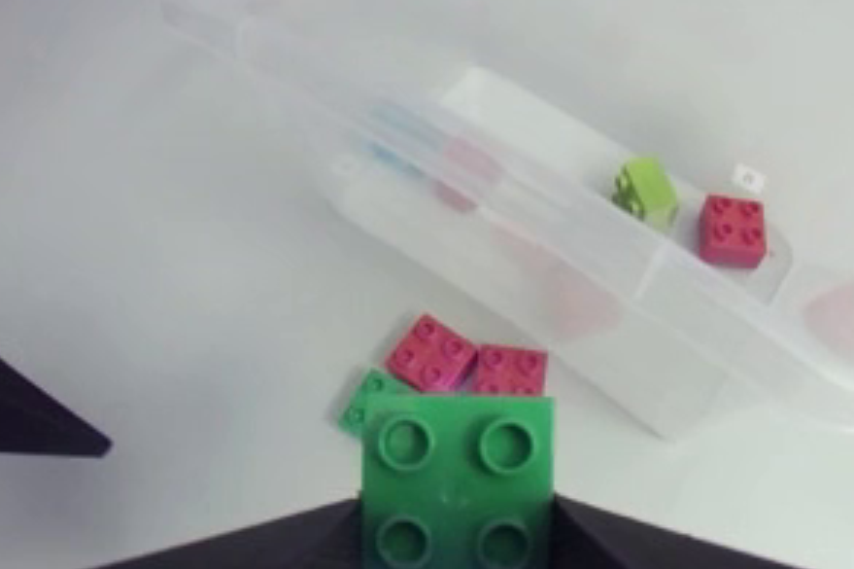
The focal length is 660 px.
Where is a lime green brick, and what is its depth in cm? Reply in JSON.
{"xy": [645, 188], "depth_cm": 31.6}
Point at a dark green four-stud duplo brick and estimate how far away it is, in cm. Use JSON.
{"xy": [459, 474], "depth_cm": 10.1}
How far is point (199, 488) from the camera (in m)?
0.31
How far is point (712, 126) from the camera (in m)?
0.32
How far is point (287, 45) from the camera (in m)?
0.18
